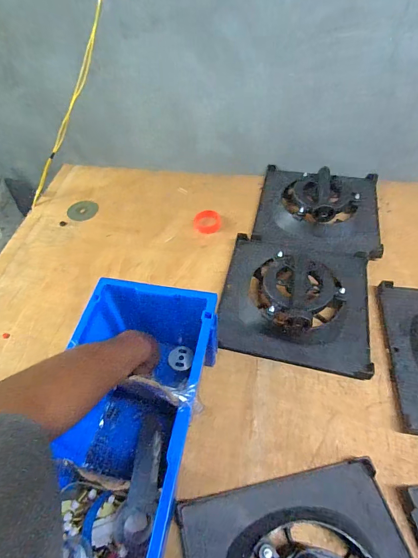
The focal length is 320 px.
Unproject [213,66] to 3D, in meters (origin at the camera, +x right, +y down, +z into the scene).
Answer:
(0.009, -0.520, 0.819)

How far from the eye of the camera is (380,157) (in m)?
0.899

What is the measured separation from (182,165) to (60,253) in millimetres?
449

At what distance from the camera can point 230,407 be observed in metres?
0.570

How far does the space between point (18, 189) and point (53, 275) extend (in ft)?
1.751

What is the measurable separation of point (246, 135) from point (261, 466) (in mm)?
804

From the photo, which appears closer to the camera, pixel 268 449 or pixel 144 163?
pixel 268 449

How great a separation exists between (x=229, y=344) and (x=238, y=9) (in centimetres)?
72.4

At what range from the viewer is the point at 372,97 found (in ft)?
2.600

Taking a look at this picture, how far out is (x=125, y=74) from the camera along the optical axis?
0.831 m

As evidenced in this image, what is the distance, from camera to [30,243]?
2.758 feet

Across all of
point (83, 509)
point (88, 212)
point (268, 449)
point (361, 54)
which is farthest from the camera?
point (88, 212)

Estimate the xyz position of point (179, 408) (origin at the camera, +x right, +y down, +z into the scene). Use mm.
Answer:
(-39, 164, 399)

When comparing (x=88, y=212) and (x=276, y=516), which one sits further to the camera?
(x=88, y=212)

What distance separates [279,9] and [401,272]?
62.4 centimetres

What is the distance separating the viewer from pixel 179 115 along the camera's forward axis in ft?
2.946

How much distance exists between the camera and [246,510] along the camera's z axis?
1.553 ft

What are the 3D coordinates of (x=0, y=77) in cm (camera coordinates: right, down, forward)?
(-58.8, -56.2, 89.4)

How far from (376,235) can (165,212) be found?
20.92 inches

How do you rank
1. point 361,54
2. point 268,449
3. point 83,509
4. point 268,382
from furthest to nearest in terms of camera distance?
point 361,54 > point 268,382 > point 268,449 > point 83,509

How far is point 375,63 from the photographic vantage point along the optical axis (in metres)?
0.746

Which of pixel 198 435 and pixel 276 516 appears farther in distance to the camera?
pixel 198 435

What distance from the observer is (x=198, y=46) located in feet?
2.600
